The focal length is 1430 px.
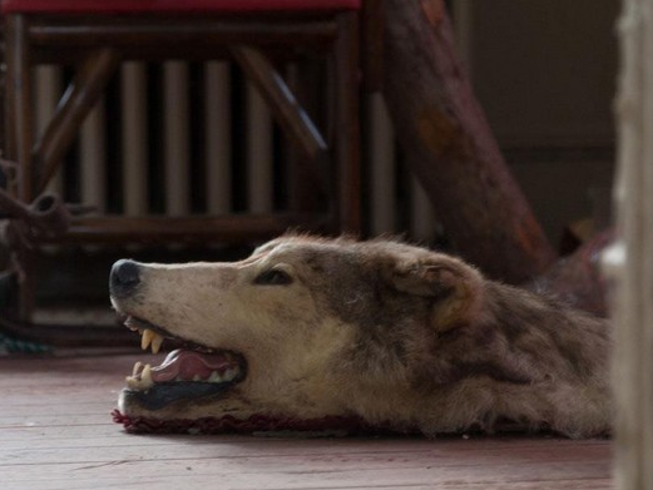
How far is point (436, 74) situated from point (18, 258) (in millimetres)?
1314

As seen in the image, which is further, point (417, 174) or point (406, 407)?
point (417, 174)

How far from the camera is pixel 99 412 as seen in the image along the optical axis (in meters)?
2.51

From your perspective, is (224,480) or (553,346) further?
(553,346)

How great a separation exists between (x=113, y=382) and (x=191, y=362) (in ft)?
2.28

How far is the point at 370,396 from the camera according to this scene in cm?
228

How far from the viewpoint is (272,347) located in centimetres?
227

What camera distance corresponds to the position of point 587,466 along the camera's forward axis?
78.0 inches

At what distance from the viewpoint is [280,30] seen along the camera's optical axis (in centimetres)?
379

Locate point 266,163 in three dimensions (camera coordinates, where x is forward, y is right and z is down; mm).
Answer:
(4838, -203, -274)

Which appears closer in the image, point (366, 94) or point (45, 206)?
point (45, 206)

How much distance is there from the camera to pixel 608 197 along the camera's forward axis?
4610 mm

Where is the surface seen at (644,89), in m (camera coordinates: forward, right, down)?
(0.94, 0.21, -0.10)

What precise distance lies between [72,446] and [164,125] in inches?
110

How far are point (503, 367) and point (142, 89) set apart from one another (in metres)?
2.72

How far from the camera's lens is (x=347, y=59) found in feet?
12.4

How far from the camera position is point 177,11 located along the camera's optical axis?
145 inches

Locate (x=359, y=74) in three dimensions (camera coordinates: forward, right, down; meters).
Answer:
(3.92, 0.09, -0.46)

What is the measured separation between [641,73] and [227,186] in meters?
3.93

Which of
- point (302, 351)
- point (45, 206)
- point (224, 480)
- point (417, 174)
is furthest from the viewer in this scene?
point (417, 174)

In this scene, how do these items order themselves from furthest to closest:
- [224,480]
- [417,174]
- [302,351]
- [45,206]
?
1. [417,174]
2. [45,206]
3. [302,351]
4. [224,480]

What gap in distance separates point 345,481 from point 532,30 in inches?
144

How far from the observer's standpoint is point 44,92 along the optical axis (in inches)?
188
